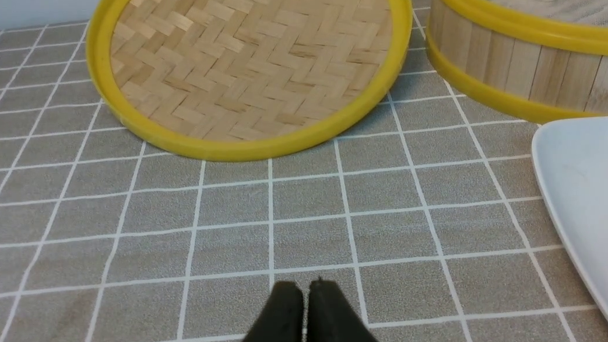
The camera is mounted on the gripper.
### From this vantage point, how far off is the steamer basket at x=530, y=59?
~358 millimeters

### From this vantage point, how far off is the lid at x=250, y=59?
~449 millimeters

### From this vantage point, how far off is the plate at x=594, y=194?
~316 millimeters

### From this vantage point, how far off is the point at x=256, y=264?
~300 millimeters

### From this vantage point, how far off is the point at x=277, y=63?
~442 millimeters

